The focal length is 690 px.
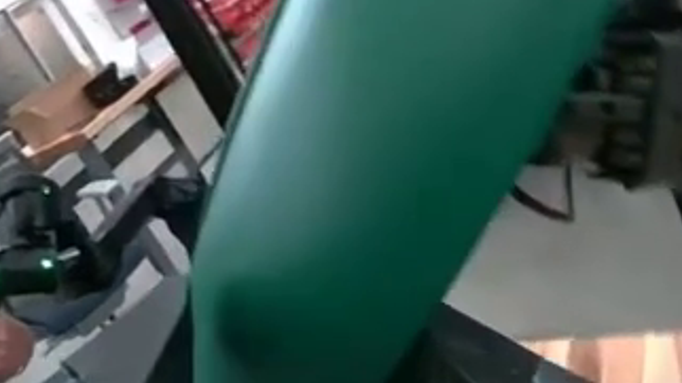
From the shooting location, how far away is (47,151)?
311.2 cm

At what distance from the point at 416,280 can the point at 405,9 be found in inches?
1.22

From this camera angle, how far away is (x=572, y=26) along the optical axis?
0.074m

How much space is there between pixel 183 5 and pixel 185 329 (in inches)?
24.22

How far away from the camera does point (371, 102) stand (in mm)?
79

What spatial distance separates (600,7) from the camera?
74mm

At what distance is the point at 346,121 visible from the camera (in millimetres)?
80

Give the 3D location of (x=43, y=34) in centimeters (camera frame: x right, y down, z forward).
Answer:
(-185.1, -98.5, 403.7)

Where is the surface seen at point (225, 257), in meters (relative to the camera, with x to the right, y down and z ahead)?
(-0.016, 0.009, 0.092)

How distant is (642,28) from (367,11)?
0.314m

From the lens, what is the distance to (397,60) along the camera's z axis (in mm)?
77

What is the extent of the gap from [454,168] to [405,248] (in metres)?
0.011

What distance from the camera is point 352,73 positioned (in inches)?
3.10

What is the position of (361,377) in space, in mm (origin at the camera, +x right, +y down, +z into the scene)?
(2, 24, 91)

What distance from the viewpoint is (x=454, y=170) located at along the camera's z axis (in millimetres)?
79

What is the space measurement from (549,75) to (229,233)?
0.043 m

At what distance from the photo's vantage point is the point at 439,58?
76 mm
